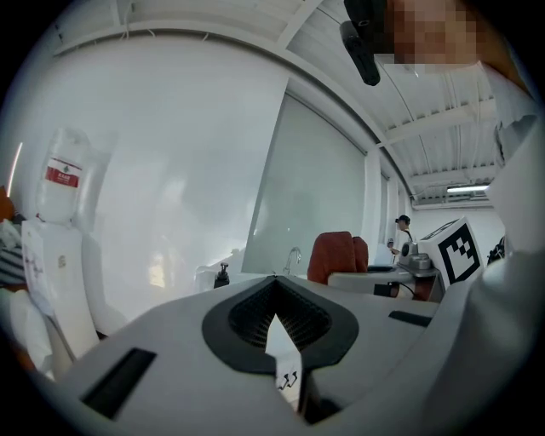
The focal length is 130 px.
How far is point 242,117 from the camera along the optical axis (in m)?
0.739

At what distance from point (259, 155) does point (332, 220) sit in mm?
1008

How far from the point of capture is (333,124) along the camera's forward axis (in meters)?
1.452

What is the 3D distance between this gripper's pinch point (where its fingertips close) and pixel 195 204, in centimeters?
66.3

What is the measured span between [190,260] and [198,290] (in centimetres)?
18.2

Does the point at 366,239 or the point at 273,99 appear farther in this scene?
the point at 366,239

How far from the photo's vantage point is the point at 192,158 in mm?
610

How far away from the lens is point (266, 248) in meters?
0.948

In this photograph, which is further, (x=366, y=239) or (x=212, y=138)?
(x=366, y=239)

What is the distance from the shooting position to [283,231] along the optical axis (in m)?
1.027

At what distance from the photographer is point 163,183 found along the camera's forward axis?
1.776ft

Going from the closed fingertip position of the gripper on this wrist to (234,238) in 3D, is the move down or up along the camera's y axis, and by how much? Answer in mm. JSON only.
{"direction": "down", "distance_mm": 74}

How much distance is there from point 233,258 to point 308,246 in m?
0.712

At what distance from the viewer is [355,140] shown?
1.676 m

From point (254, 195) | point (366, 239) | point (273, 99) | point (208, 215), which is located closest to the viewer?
point (208, 215)

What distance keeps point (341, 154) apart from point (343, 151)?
11.9 cm

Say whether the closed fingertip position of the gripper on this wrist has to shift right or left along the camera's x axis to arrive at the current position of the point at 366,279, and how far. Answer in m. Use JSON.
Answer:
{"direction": "right", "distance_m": 0.094}

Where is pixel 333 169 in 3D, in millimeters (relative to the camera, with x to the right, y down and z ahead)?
(710, -544, 1372)

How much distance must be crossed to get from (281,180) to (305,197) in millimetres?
277

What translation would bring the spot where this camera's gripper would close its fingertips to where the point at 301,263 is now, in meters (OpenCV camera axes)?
(0.255, 0.380, 0.990)

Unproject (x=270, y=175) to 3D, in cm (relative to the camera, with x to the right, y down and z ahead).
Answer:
(-1.8, -31.5, 99.0)

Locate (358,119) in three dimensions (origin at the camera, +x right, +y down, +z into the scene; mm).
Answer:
(1270, -1428, 1433)

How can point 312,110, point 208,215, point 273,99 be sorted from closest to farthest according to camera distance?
point 208,215 < point 273,99 < point 312,110

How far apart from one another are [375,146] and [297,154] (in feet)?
5.708

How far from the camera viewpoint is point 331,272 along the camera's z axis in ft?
0.488

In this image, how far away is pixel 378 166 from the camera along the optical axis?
5.516ft
